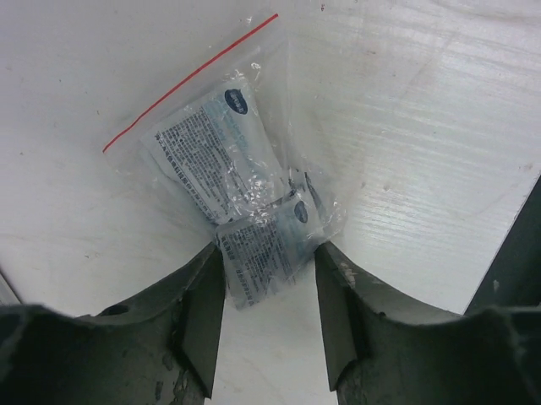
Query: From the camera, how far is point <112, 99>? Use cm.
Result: Estimated at 14.2 centimeters.
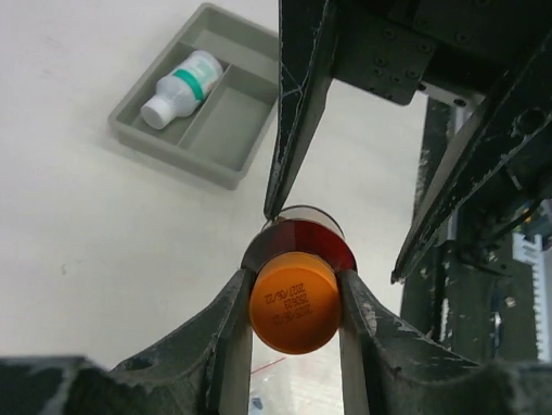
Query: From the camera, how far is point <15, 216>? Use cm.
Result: Estimated at 38.2 centimeters.
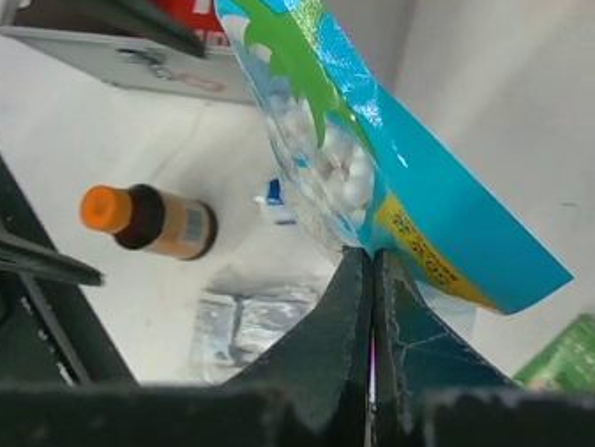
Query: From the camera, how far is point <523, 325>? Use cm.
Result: Estimated at 39.8 centimeters.
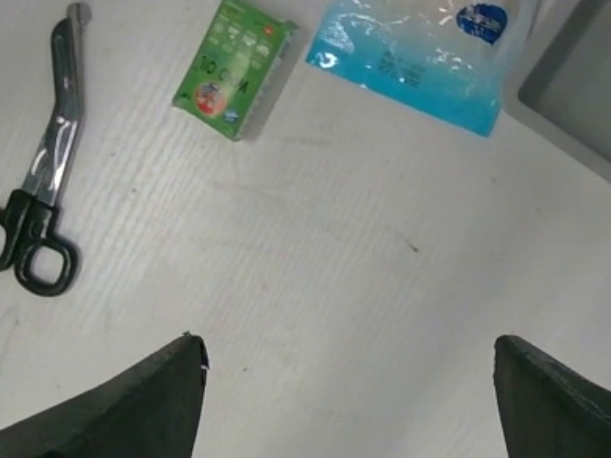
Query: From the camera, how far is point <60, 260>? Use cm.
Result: Estimated at 32.8 centimeters.
